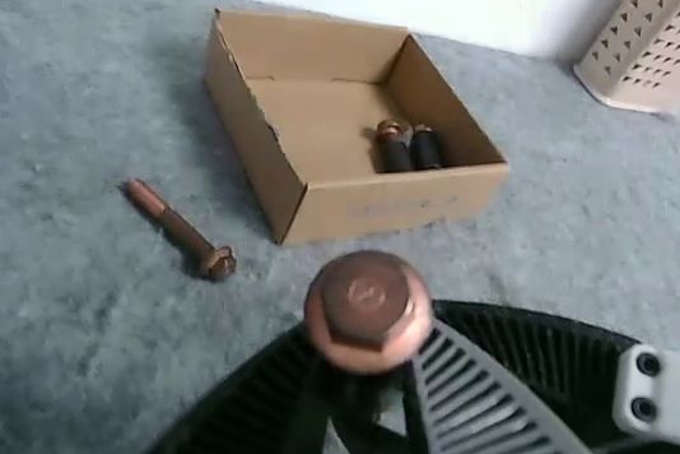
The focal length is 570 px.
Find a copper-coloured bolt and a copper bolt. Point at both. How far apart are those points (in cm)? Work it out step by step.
Copper-coloured bolt: pixel (368, 305), depth ≈ 11.1 cm
Copper bolt: pixel (215, 260), depth ≈ 29.3 cm
Gap across the image ≈ 8.4 cm
Depth gap = 29.3 − 11.1 = 18.2 cm
Straight-line distance = √(gap across the image² + depth gap²) = √(8.4² + 18.2²) = 20.0 cm
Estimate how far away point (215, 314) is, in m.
0.287
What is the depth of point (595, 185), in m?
0.500
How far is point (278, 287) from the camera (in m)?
0.310
